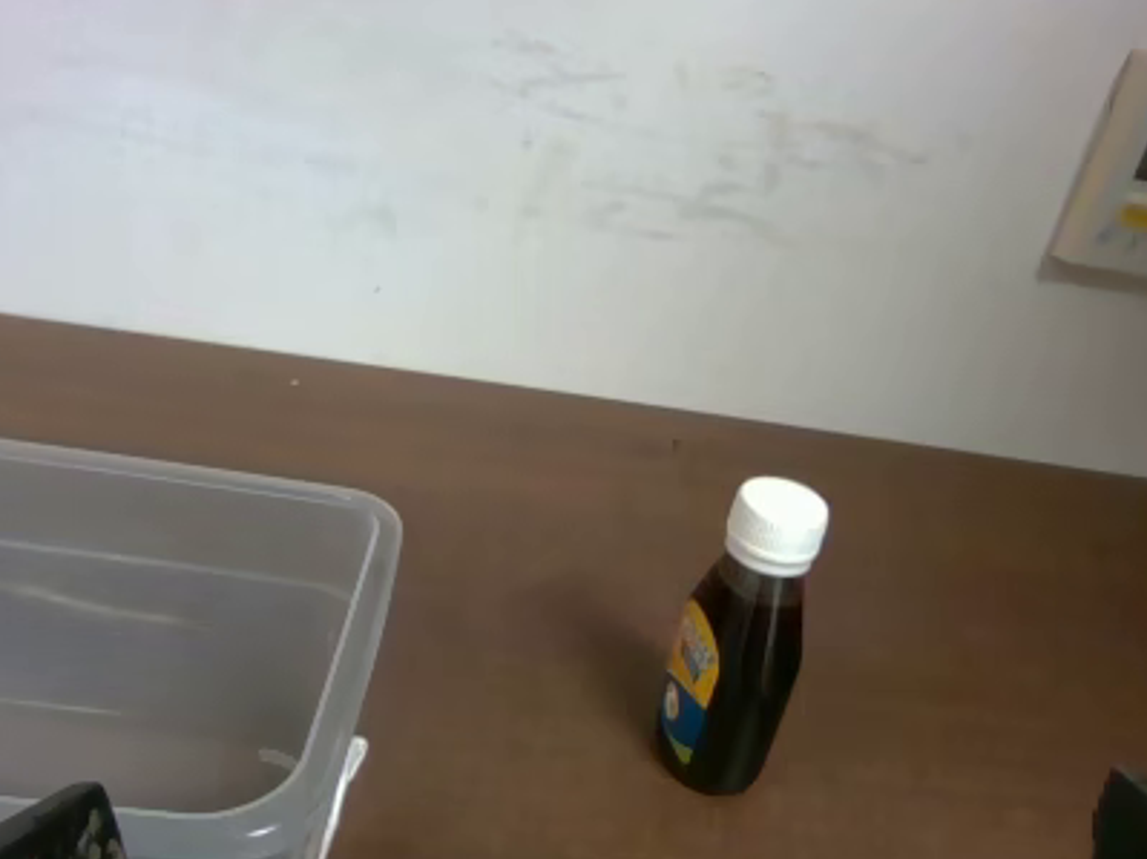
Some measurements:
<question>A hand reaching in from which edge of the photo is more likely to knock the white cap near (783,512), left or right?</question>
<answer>right</answer>
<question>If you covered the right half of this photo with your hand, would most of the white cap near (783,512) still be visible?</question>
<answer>no</answer>
